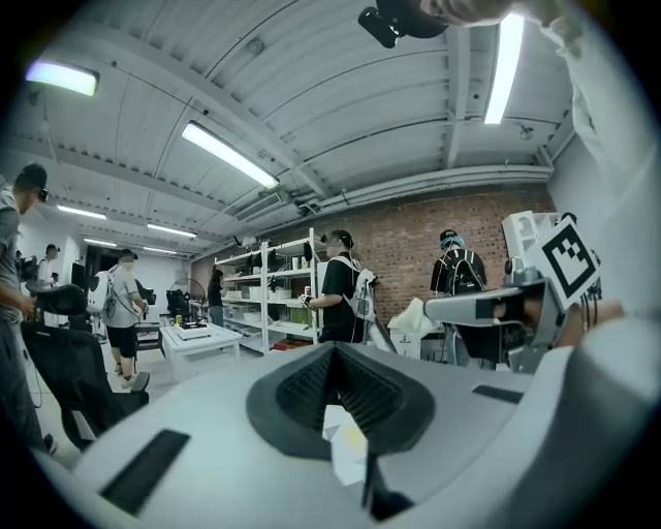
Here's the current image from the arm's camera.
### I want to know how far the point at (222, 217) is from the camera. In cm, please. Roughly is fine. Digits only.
315

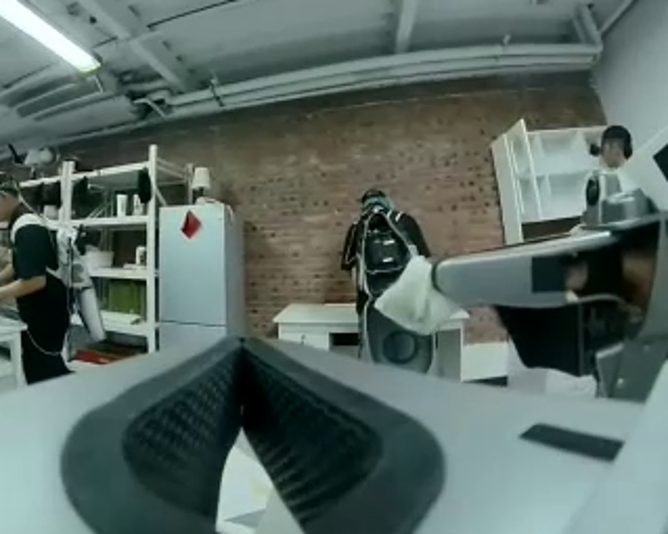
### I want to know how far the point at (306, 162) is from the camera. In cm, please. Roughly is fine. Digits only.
255

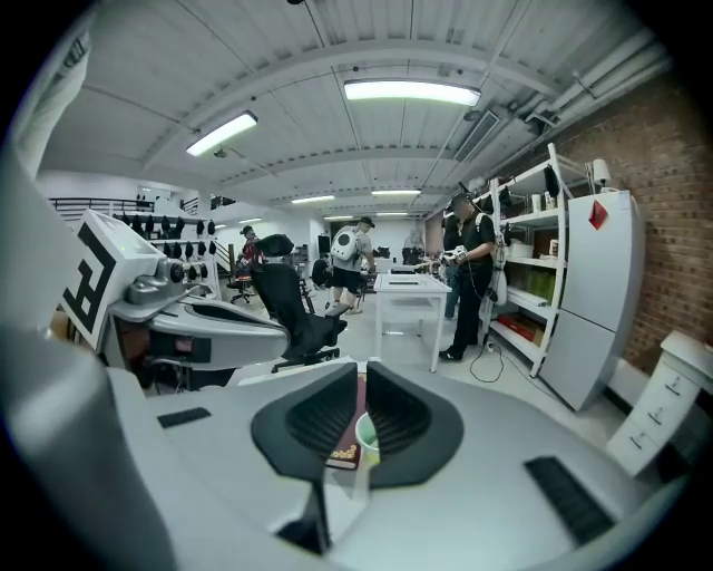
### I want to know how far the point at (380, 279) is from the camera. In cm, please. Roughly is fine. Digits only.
160

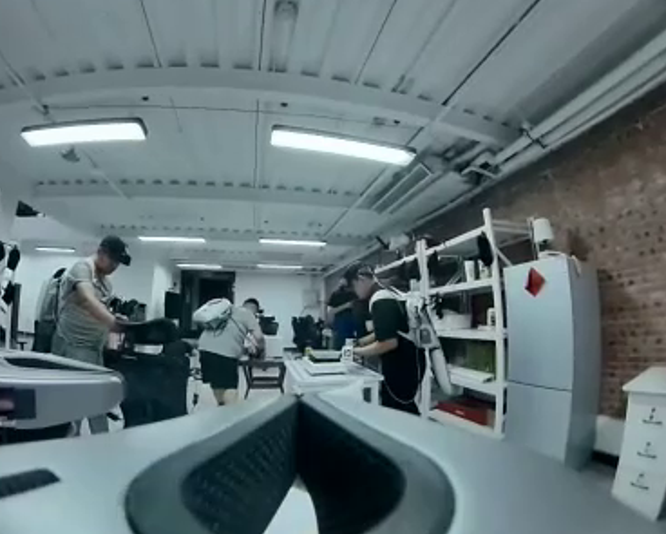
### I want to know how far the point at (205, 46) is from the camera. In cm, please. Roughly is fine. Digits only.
137

